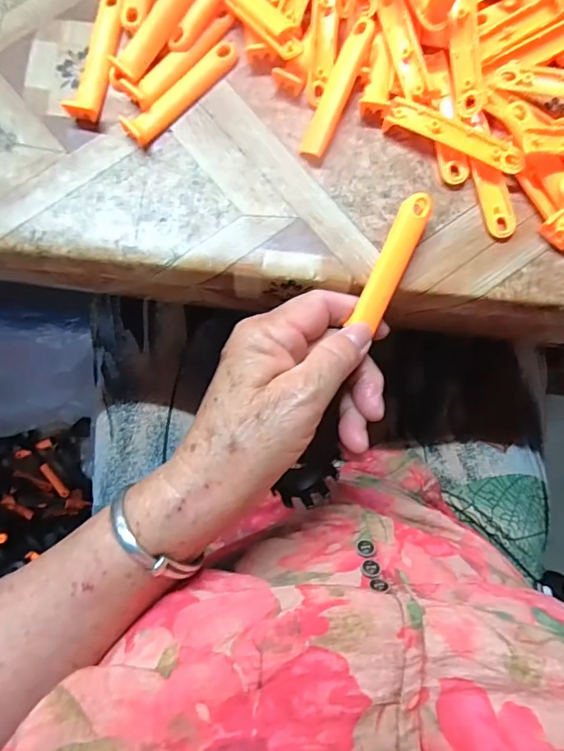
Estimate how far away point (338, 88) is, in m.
0.25
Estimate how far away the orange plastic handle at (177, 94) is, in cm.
25.8
